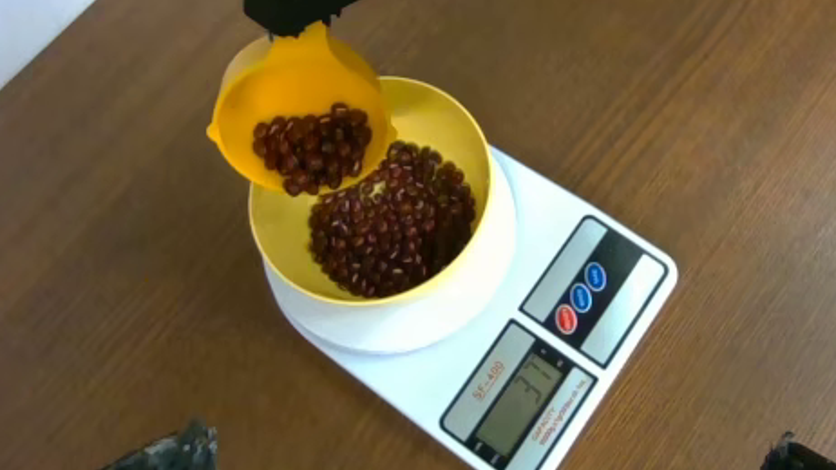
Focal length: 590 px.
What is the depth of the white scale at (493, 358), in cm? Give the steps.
Real size ≈ 15.2 cm
Edges: (389, 402), (544, 177)
Size in pixels = √((544 - 389)² + (402 - 177)²) = 273 px
Distance = focal length × real size / size in pixels = 590 × 15.2 / 273 = 32.8 cm
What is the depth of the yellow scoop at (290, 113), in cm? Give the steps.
Real size ≈ 6.5 cm
Edges: (208, 136), (379, 89)
Size in pixels = √((379 - 208)² + (136 - 89)²) = 177 px
Distance = focal length × real size / size in pixels = 590 × 6.5 / 177 = 21.7 cm
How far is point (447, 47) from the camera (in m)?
0.406
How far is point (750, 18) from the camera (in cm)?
38.9
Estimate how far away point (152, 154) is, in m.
0.401
